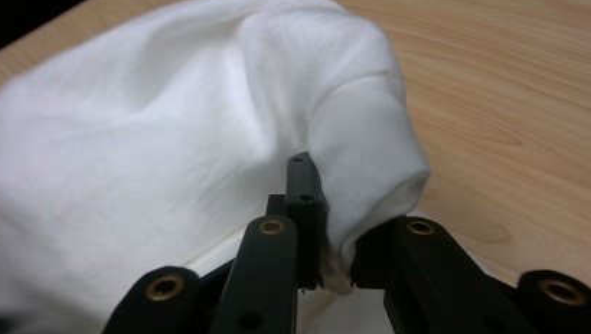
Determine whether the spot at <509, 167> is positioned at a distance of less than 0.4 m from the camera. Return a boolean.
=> true
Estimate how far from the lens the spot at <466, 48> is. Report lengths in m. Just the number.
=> 0.252
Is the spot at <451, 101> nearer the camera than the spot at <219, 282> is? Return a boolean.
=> false
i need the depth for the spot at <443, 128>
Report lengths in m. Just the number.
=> 0.212
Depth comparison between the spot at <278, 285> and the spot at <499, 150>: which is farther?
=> spot at <499, 150>
